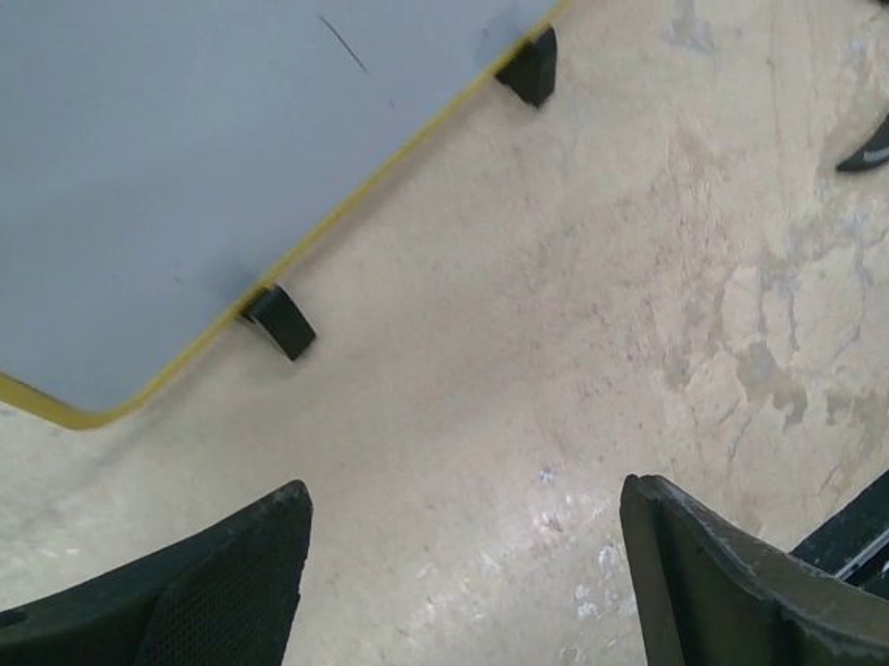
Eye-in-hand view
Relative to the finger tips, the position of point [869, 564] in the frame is lower.
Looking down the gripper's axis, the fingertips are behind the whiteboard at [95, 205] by 6 centimetres.
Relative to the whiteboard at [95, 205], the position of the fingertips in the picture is lower.
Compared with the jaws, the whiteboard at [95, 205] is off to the left.
